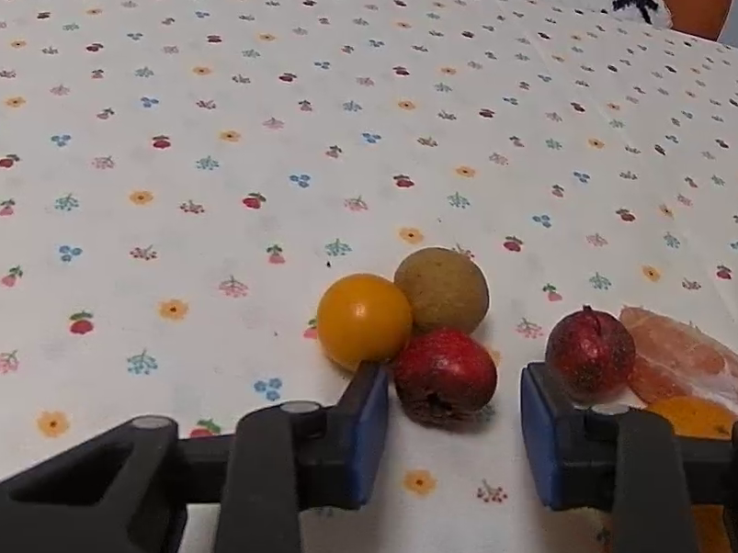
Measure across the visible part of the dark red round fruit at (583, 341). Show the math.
Physical size ≈ 2.5 cm
Opposite edges: (563, 317), (620, 386)
Apparent size = √((620 − 563)² + (386 − 317)²) = 89 px
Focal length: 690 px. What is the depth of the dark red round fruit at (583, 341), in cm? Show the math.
Depth = focal length × physical size / apparent size = 690 × 2.5 / 89 = 19.4 cm
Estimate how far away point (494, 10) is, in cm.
41.2
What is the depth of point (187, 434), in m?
0.145
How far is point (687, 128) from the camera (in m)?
0.356
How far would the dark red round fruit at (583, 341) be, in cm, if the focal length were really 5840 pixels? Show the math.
Depth = focal length × physical size / apparent size = 5840 × 2.5 / 89 = 164.0 cm
